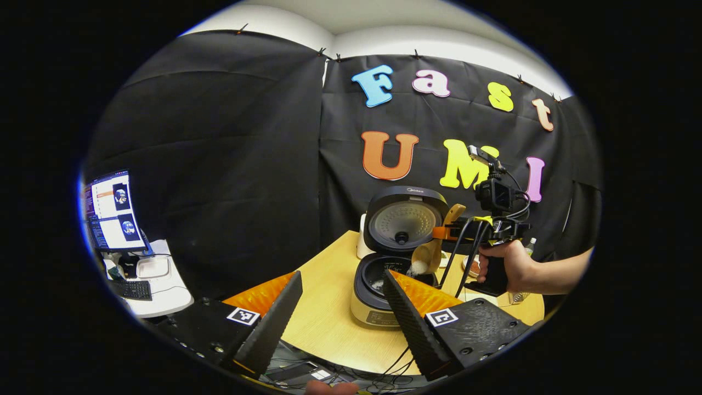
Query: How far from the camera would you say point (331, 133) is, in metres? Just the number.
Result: 0.966
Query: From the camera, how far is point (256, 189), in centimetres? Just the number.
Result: 73.9
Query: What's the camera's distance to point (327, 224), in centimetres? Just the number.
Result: 110.9
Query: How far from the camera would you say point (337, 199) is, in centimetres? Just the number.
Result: 106.0
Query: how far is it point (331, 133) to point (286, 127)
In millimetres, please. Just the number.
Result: 284
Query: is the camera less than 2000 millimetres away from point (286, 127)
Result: Yep
